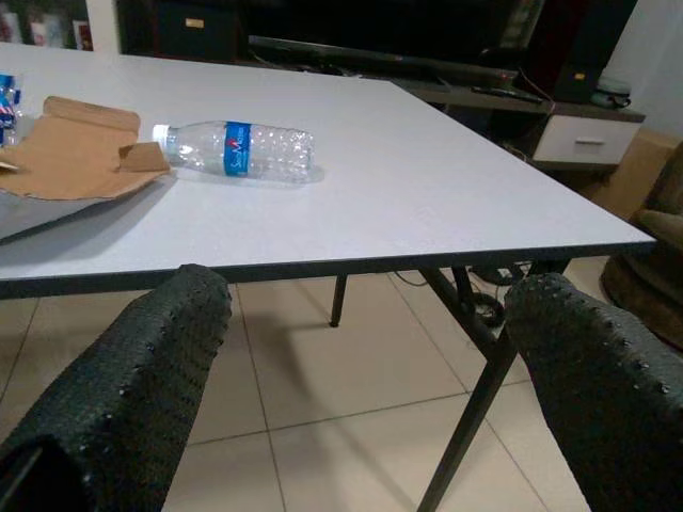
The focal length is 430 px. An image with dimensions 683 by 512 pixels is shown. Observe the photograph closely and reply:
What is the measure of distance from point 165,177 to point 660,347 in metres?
0.416

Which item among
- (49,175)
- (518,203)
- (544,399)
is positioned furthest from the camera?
(518,203)

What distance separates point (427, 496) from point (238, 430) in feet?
1.405

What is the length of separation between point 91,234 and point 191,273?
10.76 inches

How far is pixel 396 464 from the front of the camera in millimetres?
944

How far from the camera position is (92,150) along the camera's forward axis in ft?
1.348

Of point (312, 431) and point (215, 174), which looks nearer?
point (215, 174)

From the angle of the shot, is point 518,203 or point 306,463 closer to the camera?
point 518,203

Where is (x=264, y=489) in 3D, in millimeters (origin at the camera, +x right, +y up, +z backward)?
(-152, -473, -863)

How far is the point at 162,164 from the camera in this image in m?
0.398

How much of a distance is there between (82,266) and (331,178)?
26.1 centimetres

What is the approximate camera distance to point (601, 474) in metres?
0.071

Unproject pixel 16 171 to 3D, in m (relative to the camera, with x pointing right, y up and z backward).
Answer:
(-0.268, 0.069, -0.356)

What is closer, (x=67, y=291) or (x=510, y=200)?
(x=67, y=291)

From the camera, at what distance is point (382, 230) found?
15.32 inches

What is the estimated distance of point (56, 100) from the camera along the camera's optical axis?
1.426 feet

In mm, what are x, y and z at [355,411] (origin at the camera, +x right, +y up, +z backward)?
(39, -384, -1049)

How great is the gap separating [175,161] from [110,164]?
0.058 metres

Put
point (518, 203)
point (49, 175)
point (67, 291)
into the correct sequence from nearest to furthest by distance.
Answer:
1. point (67, 291)
2. point (49, 175)
3. point (518, 203)

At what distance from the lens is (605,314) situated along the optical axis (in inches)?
2.96

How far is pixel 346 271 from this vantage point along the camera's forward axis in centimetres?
34.6

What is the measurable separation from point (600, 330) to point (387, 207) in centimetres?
36.2

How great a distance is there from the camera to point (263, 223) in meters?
0.368
